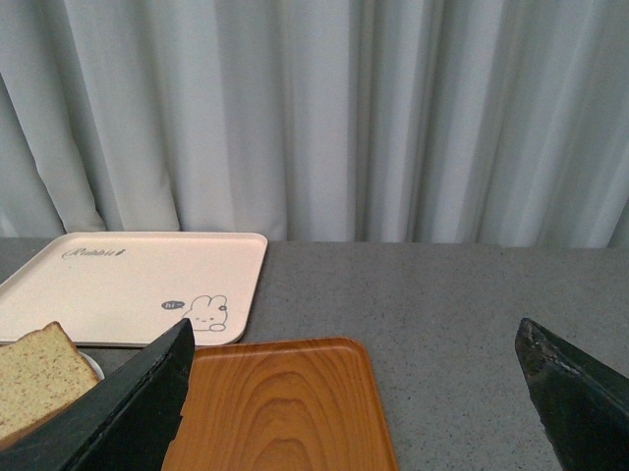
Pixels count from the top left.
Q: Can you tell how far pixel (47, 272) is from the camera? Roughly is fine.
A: ~24 inches
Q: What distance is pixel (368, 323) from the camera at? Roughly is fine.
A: ~20 inches
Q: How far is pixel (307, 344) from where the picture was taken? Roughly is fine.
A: ~19 inches
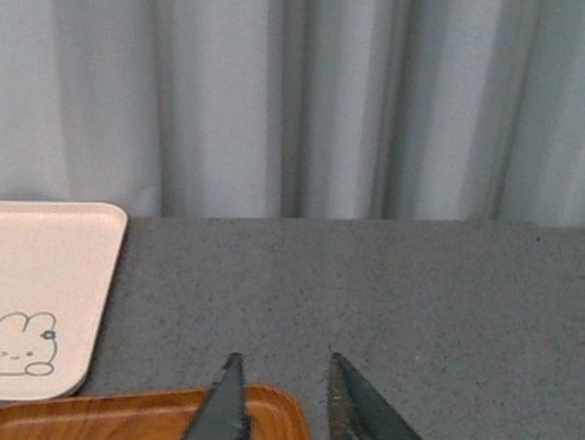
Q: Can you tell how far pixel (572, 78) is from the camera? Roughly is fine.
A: ~27 inches
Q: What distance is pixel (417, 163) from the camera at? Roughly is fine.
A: ~28 inches
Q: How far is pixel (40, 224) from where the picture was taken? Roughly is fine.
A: ~26 inches
